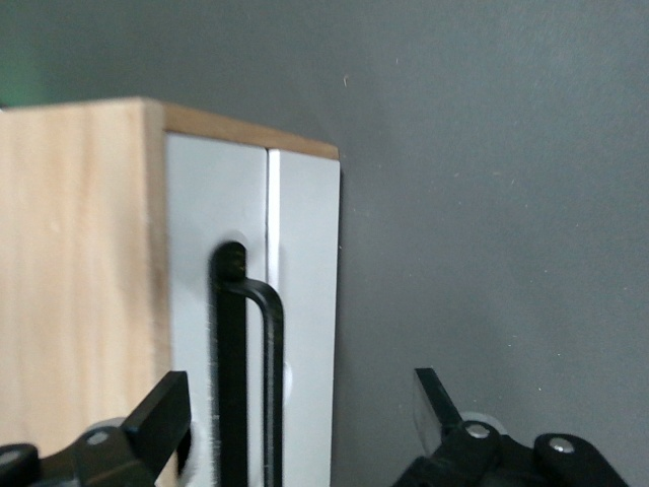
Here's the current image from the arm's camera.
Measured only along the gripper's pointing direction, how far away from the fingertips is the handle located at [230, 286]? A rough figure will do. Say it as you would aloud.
Five centimetres.
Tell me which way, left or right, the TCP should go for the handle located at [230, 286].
Left.
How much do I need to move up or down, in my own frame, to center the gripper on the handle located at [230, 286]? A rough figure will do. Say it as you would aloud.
Up by four centimetres.
